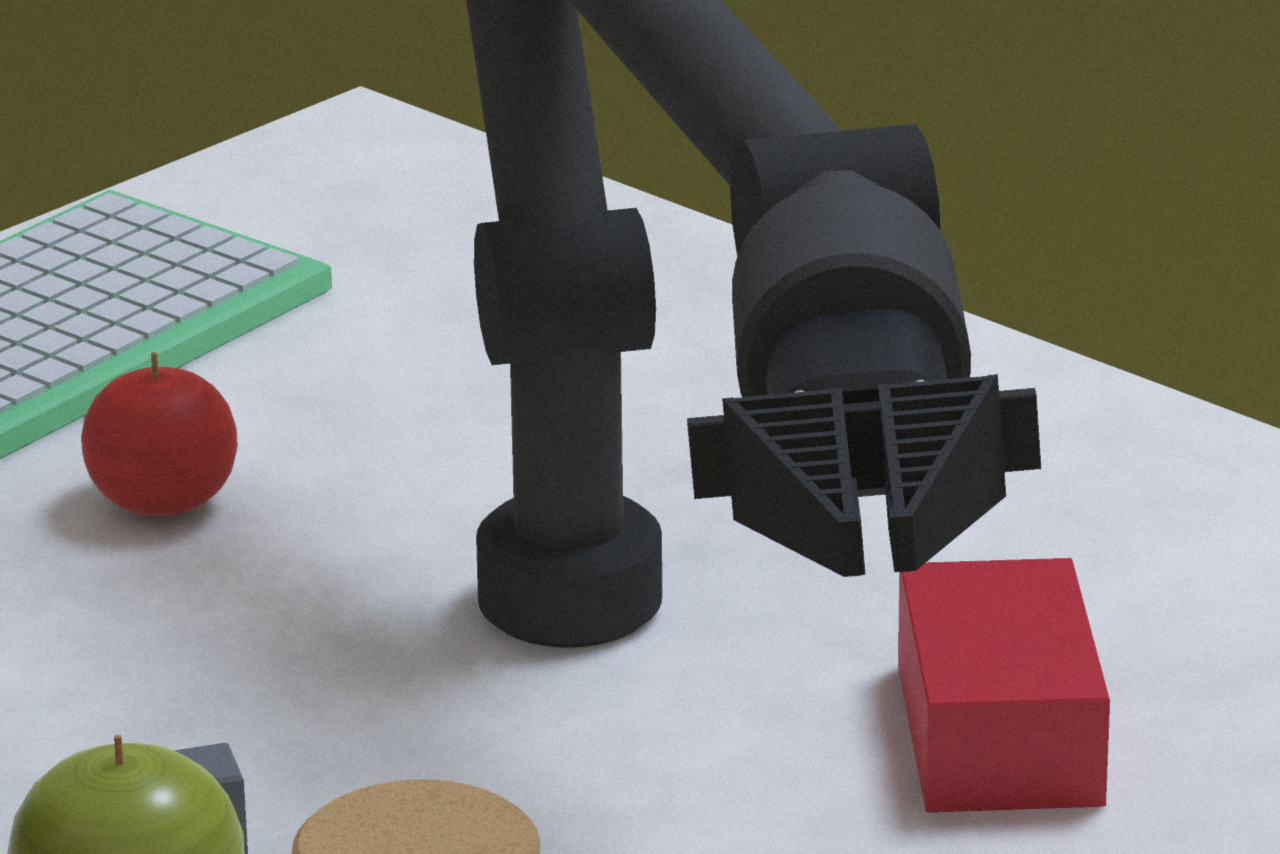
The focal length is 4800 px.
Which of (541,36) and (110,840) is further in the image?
(541,36)

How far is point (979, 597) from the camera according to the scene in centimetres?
170.2

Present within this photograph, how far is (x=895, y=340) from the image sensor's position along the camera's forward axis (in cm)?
137.7

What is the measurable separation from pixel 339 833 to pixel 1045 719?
0.342m

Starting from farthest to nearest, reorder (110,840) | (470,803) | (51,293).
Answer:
(51,293) → (110,840) → (470,803)

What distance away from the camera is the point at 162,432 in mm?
1824

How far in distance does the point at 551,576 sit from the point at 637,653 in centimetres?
4.4

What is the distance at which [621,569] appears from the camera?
175.0 cm

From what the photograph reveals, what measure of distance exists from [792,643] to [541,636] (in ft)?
0.303

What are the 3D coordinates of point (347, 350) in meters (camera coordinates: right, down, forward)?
(-0.121, -0.032, 1.986)

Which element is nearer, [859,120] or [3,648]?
[3,648]

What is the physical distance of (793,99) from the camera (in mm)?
1567

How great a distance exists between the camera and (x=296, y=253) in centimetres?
203.9

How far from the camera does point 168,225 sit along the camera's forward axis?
205.8 centimetres

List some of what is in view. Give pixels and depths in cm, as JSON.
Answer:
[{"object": "box", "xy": [1002, 686], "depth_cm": 164.6}]

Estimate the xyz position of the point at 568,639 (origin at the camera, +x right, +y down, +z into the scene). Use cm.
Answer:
(-2.6, 7.8, 175.6)

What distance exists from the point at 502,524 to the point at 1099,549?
0.232 meters

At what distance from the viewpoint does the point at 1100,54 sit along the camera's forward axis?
4.245 meters
